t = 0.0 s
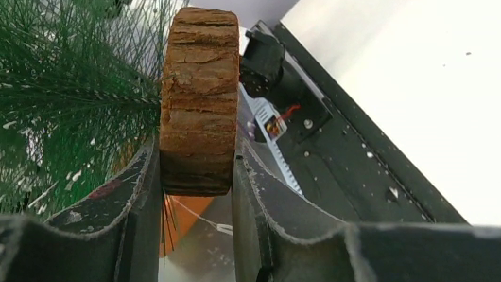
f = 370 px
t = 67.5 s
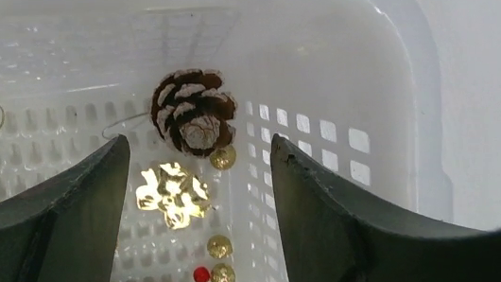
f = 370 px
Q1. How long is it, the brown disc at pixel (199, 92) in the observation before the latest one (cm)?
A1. 6.8

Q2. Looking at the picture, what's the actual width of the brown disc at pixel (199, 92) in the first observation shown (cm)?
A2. 2.5

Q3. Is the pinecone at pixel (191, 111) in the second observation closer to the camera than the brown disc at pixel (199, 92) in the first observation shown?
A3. nope

